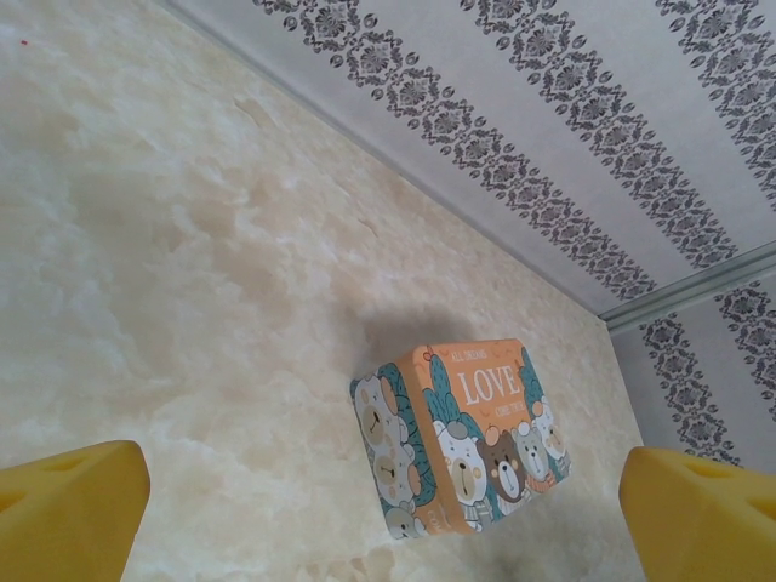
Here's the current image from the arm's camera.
**Question:** Any idea how wide the orange box is? Tell me briefly.
**Answer:** Probably around 5.0 inches.

